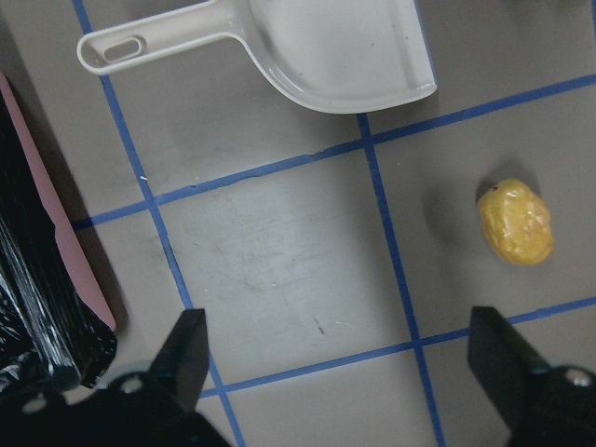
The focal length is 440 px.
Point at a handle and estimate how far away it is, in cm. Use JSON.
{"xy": [121, 47], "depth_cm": 43.8}
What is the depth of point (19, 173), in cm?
41.0
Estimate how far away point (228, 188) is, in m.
0.481
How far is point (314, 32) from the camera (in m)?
0.438
